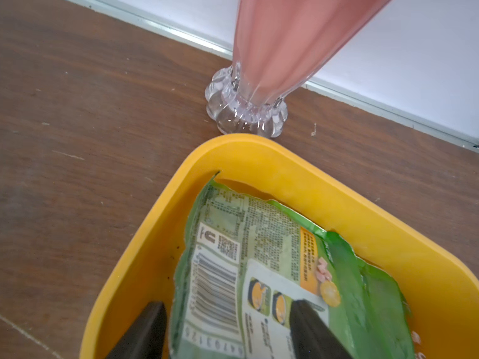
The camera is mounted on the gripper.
Looking at the green packet and the yellow tub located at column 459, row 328, the one closer to the robot's fingers is the green packet.
